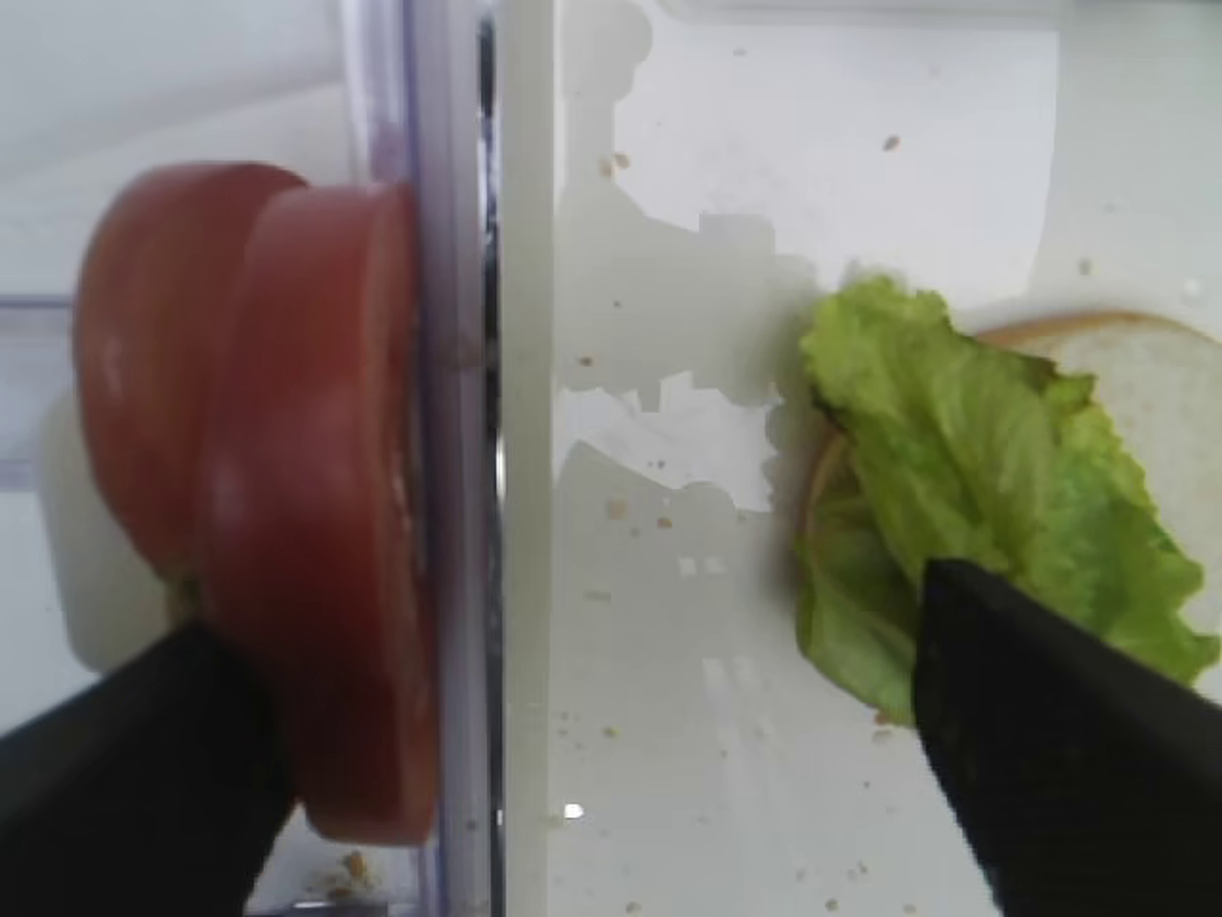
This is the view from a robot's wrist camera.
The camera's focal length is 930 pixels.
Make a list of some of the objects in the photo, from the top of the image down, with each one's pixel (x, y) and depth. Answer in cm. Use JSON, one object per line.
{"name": "red tomato slice", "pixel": [163, 264], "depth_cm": 10.0}
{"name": "round bread slice", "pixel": [1159, 381], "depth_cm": 16.3}
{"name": "green lettuce leaf", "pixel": [1005, 463], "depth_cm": 14.5}
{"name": "red tomato slice", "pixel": [310, 560], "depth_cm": 9.3}

